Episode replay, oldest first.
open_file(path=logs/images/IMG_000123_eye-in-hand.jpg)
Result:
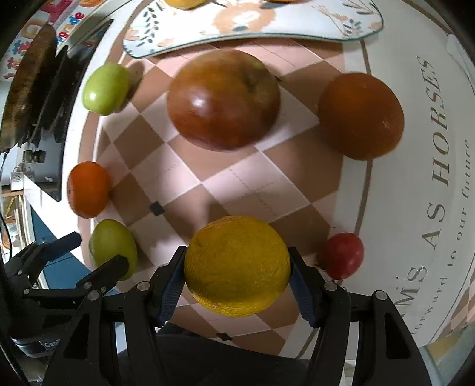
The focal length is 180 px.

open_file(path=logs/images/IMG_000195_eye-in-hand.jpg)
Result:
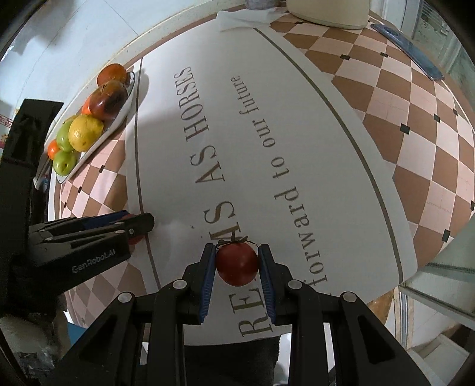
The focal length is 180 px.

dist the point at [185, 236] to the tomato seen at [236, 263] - 79 millimetres
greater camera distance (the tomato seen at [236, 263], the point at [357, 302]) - The tomato seen at [236, 263]
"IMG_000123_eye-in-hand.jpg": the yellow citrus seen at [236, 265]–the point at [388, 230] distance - 124 millimetres
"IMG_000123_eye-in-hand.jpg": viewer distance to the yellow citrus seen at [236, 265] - 76 millimetres
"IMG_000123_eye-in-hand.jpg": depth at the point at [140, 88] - 158 millimetres
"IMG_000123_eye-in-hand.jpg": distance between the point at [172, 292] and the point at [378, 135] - 126 millimetres
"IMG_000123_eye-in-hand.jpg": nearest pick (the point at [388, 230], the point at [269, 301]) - The point at [269, 301]
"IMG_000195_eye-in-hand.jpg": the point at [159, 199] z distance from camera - 183 millimetres
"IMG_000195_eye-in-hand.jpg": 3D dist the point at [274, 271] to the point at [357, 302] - 44 millimetres
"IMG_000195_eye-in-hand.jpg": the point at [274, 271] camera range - 85 millimetres
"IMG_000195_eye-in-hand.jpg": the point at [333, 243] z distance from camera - 129 millimetres
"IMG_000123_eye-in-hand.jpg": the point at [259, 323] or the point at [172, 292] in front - The point at [172, 292]
